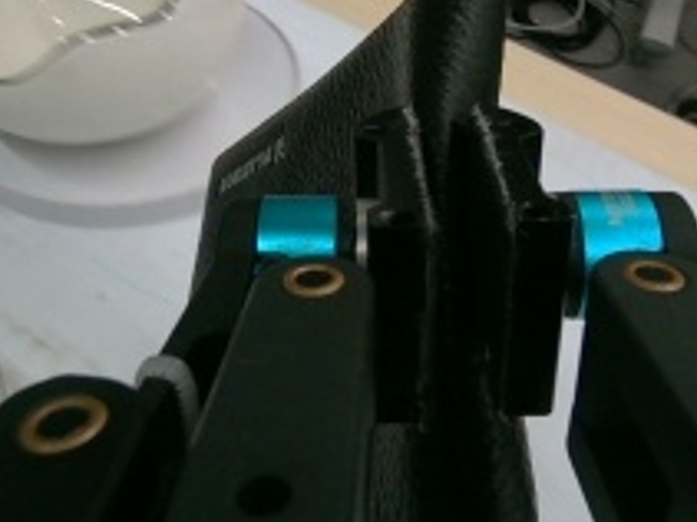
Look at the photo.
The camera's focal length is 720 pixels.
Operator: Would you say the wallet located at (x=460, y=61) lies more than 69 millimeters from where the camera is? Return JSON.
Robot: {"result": true}
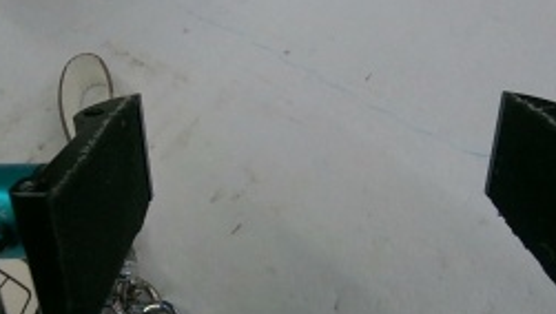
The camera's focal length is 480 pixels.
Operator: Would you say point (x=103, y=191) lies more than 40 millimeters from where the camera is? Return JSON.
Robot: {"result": true}
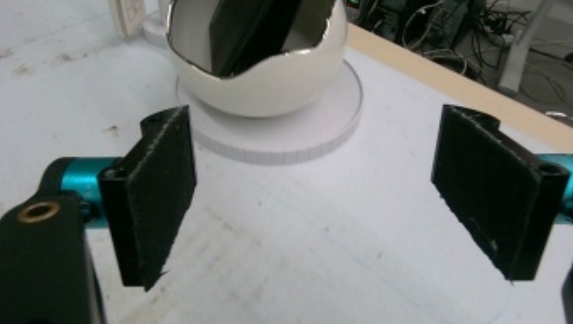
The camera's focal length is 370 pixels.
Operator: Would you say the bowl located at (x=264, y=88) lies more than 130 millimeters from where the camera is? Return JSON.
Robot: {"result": true}
